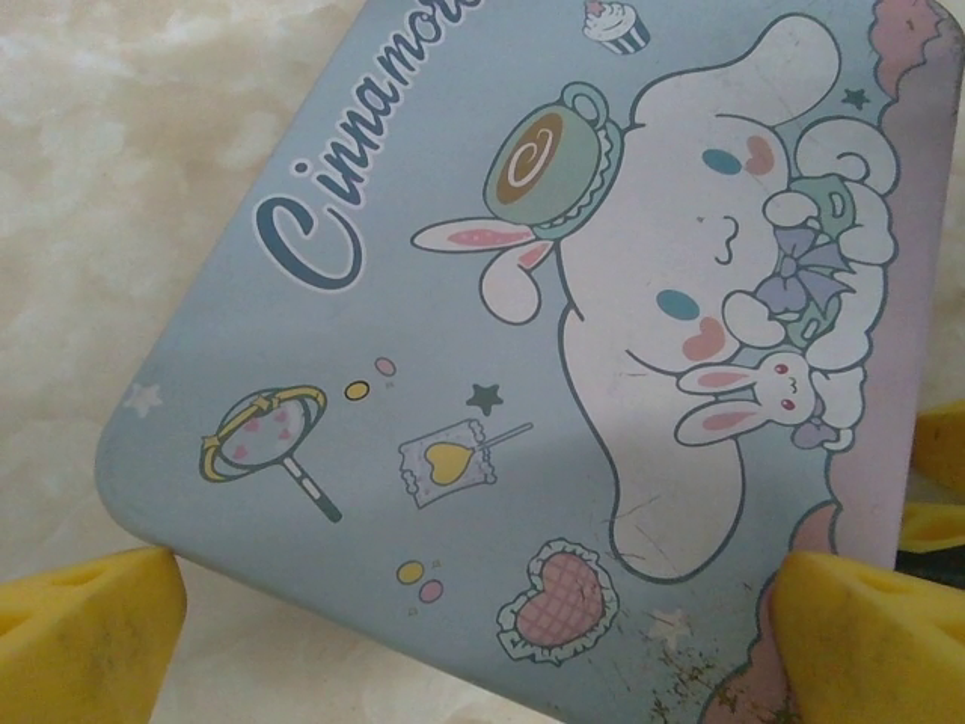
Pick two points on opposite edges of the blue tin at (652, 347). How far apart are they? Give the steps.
True size: about 13.4 cm
Edges: (193, 284), (919, 385)
Apparent size = sqrt((919 - 193)^2 + (385 - 284)^2) = 733 px
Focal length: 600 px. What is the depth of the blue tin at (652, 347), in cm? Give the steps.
Depth = focal length * true size / apparent size = 600 * 13.4 / 733 = 11.0 cm
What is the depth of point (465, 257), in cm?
11.1
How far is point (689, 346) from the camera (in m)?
0.107
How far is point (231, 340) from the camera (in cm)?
10.6
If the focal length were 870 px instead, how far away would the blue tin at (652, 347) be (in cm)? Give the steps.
Depth = focal length * true size / apparent size = 870 * 13.4 / 733 = 15.9 cm
